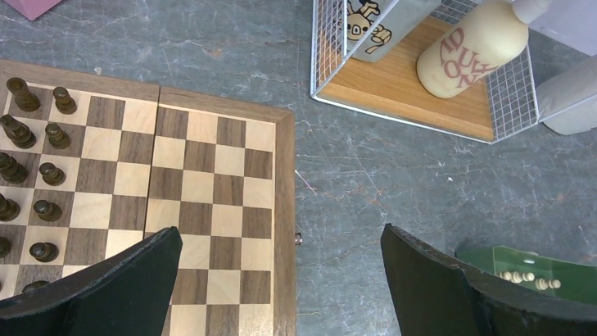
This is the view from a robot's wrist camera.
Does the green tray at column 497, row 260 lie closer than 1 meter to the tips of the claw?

yep

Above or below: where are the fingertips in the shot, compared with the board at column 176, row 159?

below

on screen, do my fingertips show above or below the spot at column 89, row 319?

above

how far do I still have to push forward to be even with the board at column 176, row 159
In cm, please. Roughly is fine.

16 centimeters

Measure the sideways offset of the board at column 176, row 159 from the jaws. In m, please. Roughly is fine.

left 0.10 meters

